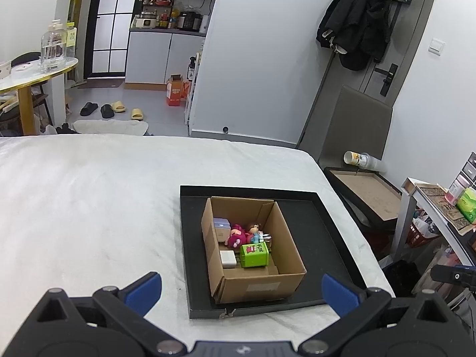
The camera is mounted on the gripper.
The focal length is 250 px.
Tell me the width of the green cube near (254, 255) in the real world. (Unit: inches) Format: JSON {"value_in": 2.3}
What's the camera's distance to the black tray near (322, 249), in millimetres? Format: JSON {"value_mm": 624}
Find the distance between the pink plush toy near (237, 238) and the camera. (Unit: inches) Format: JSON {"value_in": 20.6}
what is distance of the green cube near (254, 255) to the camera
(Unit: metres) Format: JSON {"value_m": 0.492}
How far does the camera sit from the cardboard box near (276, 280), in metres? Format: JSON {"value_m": 0.412}
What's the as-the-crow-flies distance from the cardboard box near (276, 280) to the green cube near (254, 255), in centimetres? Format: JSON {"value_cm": 9.3}
